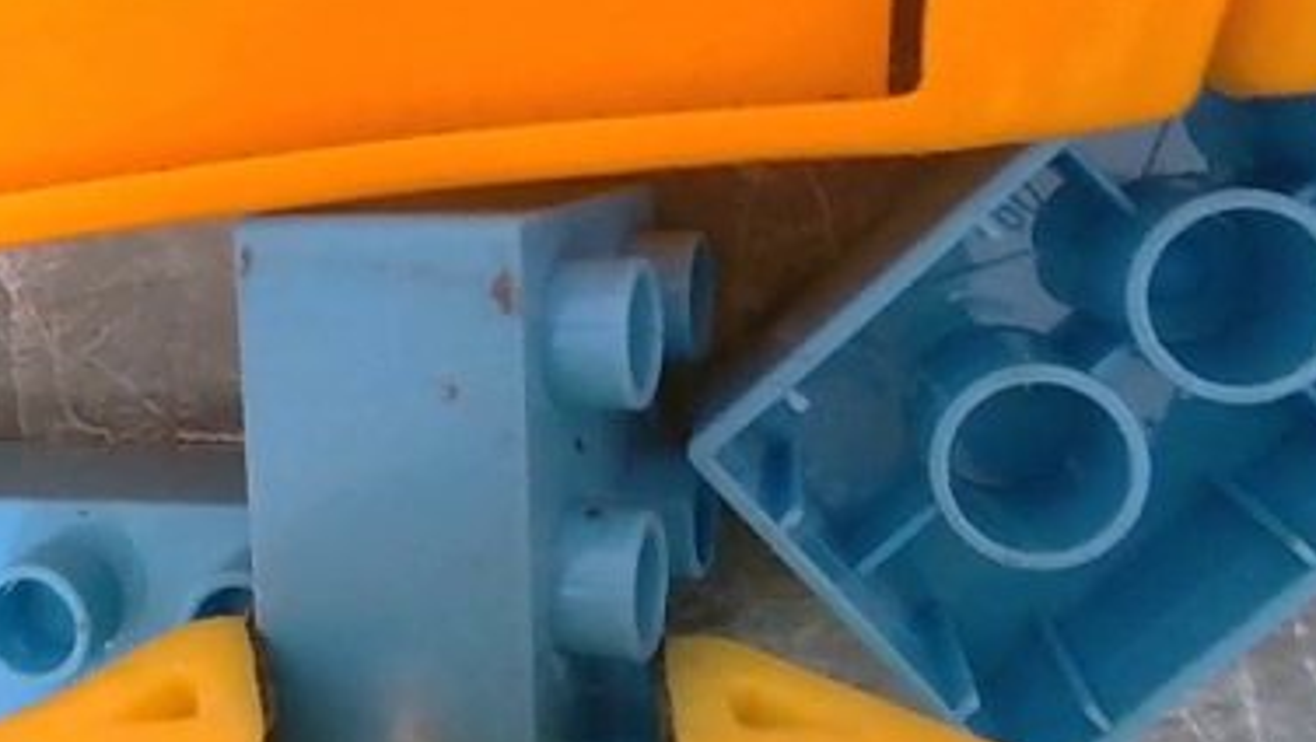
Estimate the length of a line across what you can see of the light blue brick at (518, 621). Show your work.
Actual size ~ 2.4 cm
Opposite edges: (262, 629), (664, 618)
Apparent size = sqrt((664 - 262)**2 + (629 - 618)**2) = 402 px
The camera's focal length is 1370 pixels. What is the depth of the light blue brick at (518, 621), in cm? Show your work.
Depth = focal length * actual size / apparent size = 1370 * 2.4 / 402 = 8.2 cm
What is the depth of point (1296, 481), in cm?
8.9
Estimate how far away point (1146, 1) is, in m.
0.066
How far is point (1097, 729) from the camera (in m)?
0.087
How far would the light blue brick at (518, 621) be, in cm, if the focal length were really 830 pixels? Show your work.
Depth = focal length * actual size / apparent size = 830 * 2.4 / 402 = 5.0 cm
